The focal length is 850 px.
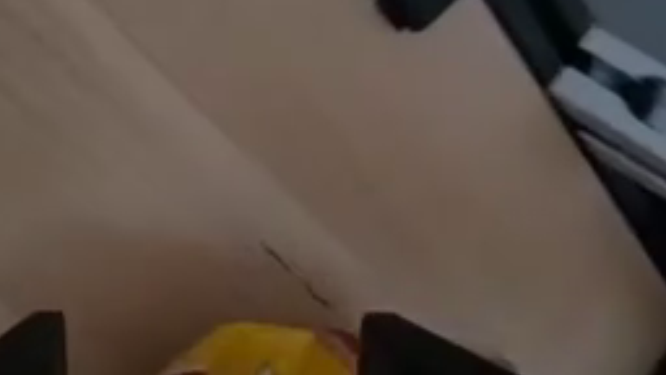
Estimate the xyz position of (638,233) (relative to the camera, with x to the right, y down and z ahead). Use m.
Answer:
(0.079, 0.012, 0.245)

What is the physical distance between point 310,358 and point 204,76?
5.1cm

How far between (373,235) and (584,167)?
0.218ft

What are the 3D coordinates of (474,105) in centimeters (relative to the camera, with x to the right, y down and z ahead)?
(2.9, -1.7, 19.2)

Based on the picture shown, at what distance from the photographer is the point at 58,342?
0.305 ft

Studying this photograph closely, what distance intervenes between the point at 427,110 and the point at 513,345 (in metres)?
0.073

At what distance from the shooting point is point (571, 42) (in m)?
0.205

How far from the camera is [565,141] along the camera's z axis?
8.46 inches

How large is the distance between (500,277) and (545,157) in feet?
0.098

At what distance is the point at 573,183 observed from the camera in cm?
22.1

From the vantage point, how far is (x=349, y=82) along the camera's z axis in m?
0.168

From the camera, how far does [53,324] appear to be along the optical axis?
9.4 cm

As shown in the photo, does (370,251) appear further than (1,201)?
Yes

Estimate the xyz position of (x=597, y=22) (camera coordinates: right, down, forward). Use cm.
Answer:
(5.8, -3.7, 20.8)

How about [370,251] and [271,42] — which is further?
[370,251]

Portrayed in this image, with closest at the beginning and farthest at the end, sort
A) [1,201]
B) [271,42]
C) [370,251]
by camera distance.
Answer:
1. [1,201]
2. [271,42]
3. [370,251]

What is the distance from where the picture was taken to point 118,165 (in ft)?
0.458

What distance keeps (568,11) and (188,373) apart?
125mm

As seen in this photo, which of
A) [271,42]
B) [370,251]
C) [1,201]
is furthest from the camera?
[370,251]

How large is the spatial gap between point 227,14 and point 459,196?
0.244ft

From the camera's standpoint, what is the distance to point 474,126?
0.634 feet

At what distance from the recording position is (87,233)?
0.456 ft
